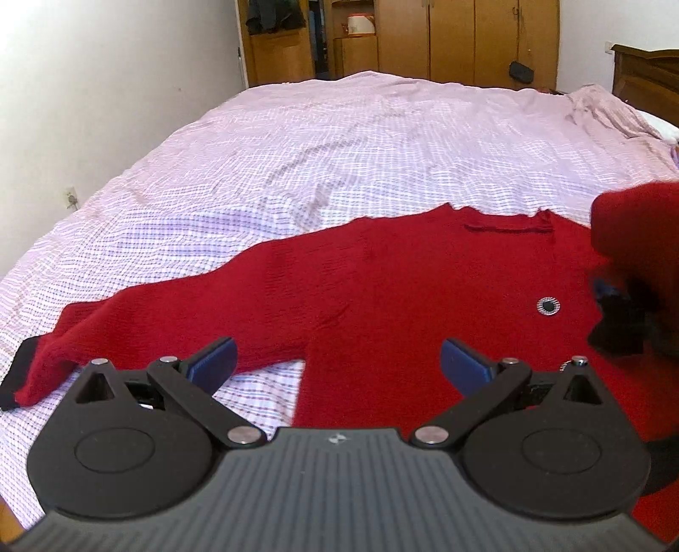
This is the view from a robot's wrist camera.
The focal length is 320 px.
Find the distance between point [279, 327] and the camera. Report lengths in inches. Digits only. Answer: 9.8
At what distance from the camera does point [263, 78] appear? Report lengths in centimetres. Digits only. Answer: 268.5
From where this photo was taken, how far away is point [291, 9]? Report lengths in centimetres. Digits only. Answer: 198.7
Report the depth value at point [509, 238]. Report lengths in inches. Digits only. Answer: 13.3
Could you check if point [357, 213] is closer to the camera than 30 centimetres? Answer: no
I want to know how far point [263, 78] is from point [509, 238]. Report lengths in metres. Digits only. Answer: 3.172
